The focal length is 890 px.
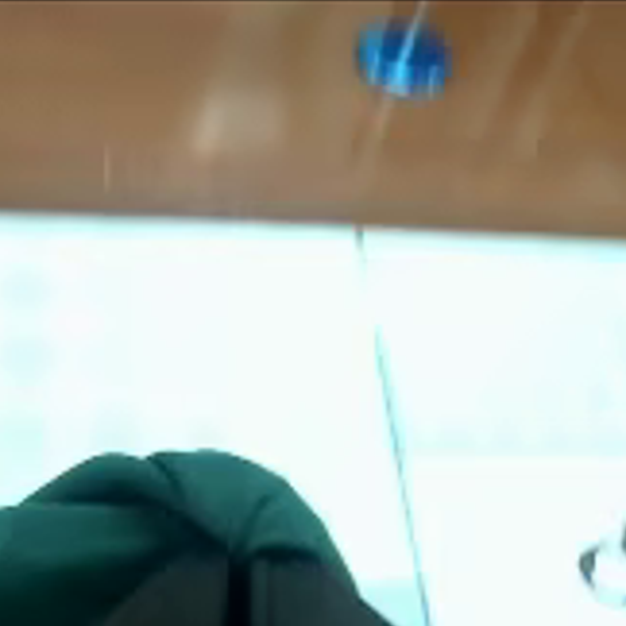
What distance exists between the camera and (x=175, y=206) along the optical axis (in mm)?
887

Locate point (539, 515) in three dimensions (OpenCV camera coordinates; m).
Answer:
(0.195, 0.176, 0.777)

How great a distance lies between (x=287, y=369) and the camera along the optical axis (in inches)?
31.79

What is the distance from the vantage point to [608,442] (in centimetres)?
83.7

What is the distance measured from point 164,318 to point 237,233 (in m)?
0.13

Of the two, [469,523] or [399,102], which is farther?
[399,102]

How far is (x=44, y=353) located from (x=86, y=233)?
141mm

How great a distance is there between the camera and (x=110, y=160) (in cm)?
89.9

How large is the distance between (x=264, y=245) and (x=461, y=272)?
203mm

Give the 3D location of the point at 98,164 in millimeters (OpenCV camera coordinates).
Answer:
(-217, -151, 893)

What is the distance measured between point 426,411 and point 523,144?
389 mm

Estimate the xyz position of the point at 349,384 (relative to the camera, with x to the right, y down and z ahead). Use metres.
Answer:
(0.033, 0.066, 0.813)

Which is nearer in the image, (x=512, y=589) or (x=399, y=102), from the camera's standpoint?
(x=512, y=589)

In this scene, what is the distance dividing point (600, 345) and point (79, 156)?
1.816 ft

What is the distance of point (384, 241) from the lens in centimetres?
92.2

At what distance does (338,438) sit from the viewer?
778mm

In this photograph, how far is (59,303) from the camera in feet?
2.61

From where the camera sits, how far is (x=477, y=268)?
92.7 centimetres

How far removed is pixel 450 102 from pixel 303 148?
0.670 feet

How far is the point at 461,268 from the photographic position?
923 mm
